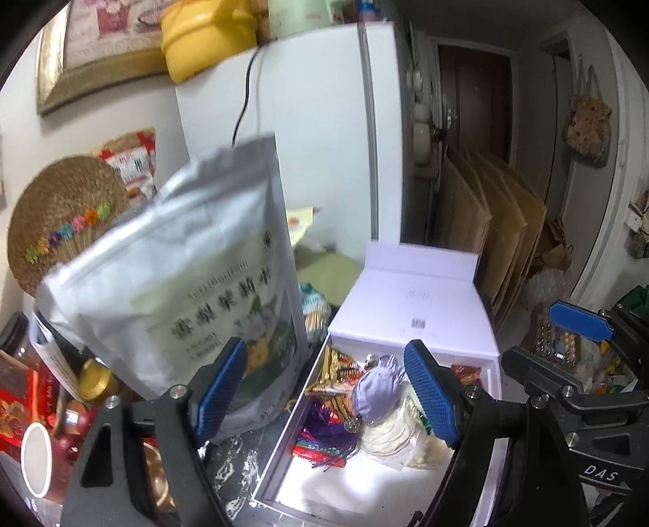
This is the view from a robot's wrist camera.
Seen from the camera, of point (130, 275) and the lavender pouch at (375, 391) the further one is the lavender pouch at (375, 391).
The distance between the lens and the big silver pear-print pouch at (182, 307) is 6.0 in.
The real-world distance between point (336, 95) and the lavender pouch at (375, 391) is approximately 16.3 in.
The front-to-back separation from point (260, 171) back to point (391, 459) is 1.5 in.
Point (318, 455) has a depth from the camera of 8.5 in.
